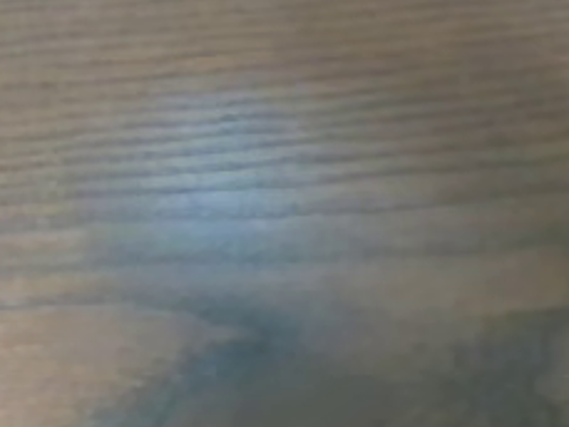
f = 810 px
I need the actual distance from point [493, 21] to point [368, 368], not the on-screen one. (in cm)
~11.2 centimeters.

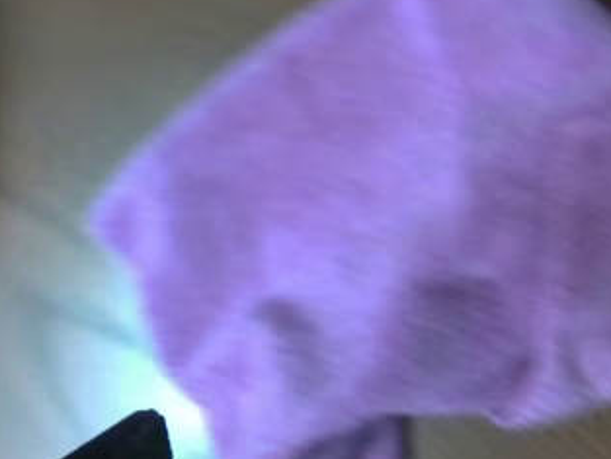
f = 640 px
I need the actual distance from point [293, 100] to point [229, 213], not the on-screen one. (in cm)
~5.3 centimeters.

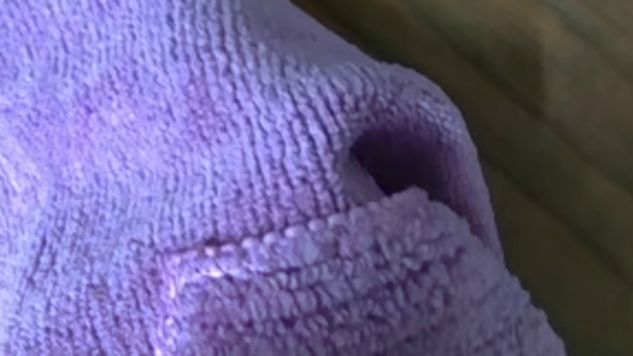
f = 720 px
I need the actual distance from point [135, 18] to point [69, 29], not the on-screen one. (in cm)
~1.6 centimeters.

